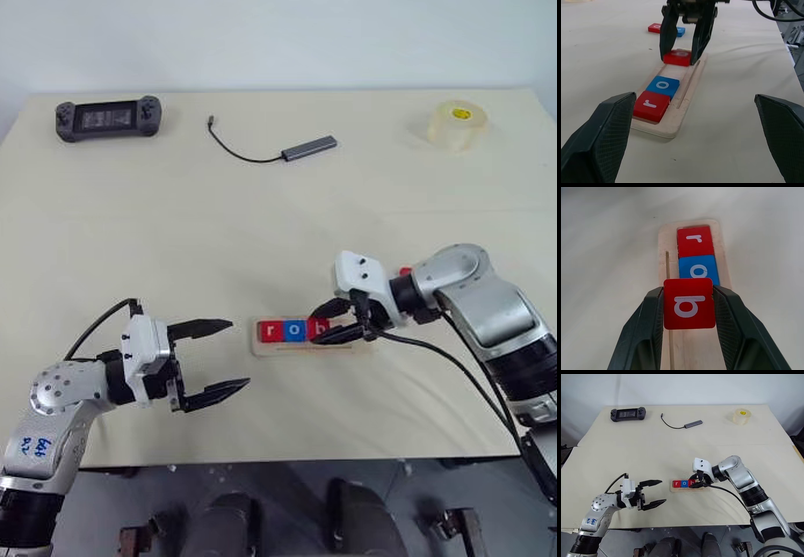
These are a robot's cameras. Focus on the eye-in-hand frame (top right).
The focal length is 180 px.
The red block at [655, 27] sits 15 inches from the camera.
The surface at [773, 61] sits 12 inches from the camera.
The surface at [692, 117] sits 8 inches from the camera.
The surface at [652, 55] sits 12 inches from the camera.
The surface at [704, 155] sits 6 inches from the camera.
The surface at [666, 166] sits 6 inches from the camera.
